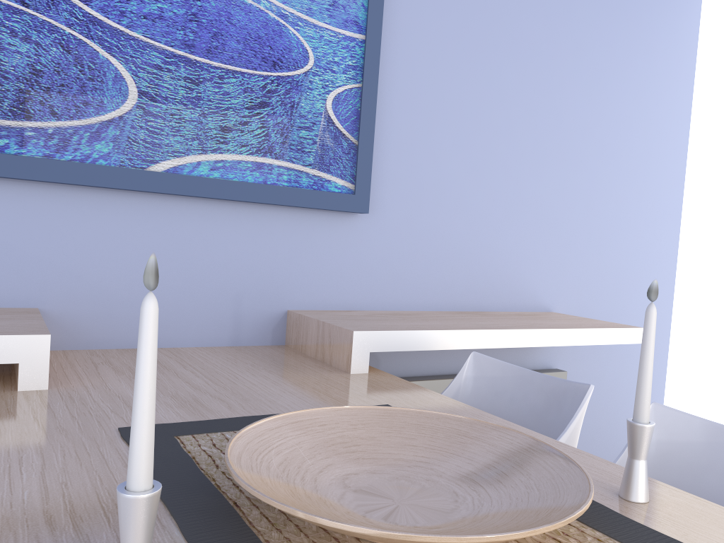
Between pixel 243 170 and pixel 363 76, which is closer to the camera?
pixel 243 170

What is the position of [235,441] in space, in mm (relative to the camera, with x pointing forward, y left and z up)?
(883, 178, -239)

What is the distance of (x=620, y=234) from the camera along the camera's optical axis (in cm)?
301

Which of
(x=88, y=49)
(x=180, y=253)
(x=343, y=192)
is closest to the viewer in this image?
(x=88, y=49)

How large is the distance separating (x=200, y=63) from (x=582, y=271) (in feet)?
6.29

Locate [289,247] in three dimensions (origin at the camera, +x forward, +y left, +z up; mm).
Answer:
(2144, 248, 81)

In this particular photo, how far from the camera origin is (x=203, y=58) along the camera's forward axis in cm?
188

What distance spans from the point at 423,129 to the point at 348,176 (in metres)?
0.42

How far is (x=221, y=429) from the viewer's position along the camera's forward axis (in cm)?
118

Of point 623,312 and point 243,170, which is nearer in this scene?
point 243,170

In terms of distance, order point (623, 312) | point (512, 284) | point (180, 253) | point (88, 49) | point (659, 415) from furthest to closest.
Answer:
1. point (623, 312)
2. point (512, 284)
3. point (180, 253)
4. point (88, 49)
5. point (659, 415)

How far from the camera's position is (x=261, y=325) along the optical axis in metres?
2.11

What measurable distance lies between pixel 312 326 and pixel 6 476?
115 centimetres

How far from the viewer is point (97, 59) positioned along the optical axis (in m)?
1.74

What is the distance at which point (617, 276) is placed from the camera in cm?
303

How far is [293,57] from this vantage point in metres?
2.03

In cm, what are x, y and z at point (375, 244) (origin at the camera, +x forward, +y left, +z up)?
(232, -5, 10)

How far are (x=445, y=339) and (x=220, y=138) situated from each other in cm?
93

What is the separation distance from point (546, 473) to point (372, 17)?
68.1 inches

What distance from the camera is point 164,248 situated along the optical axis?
6.34 feet

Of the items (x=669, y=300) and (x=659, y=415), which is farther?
(x=669, y=300)

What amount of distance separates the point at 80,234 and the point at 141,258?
0.18 meters

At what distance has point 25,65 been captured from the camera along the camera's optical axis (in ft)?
5.40
